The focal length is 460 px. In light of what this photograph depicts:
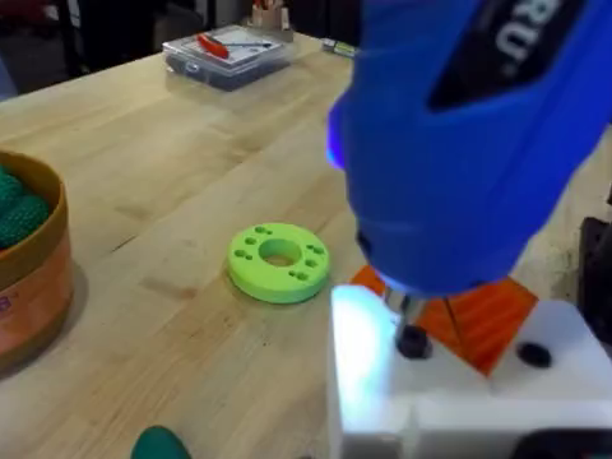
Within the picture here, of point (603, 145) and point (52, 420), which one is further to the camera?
point (603, 145)

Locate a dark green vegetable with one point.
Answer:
[162,445]

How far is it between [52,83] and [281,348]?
2622 millimetres

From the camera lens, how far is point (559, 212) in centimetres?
55.8

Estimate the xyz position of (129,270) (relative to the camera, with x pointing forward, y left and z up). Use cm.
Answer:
(38.6, 14.6, -3.4)

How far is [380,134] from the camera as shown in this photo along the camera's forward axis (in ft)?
0.342

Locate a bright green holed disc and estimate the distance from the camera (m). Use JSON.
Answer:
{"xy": [278, 263], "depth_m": 0.415}

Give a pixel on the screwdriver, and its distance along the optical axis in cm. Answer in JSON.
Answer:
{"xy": [480, 142], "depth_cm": 9.4}

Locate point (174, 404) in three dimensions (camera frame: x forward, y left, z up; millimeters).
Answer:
(298, 85, -113)

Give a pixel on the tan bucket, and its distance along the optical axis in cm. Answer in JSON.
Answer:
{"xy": [27, 300], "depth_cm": 27.6}

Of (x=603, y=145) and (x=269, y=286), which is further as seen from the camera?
(x=603, y=145)

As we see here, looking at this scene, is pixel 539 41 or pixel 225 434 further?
pixel 225 434

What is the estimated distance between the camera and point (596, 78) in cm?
8.6

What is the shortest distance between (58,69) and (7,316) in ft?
9.175

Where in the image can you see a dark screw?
(415,343)

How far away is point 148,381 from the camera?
1.013 ft

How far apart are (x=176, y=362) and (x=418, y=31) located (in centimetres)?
29.0

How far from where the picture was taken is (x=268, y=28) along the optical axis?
0.908 metres

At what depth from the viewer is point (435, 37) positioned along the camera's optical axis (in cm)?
8.9

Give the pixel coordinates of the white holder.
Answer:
(467, 402)

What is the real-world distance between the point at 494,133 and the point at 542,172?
1.6 cm

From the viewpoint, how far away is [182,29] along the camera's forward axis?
2.369m

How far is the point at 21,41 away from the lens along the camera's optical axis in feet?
9.408
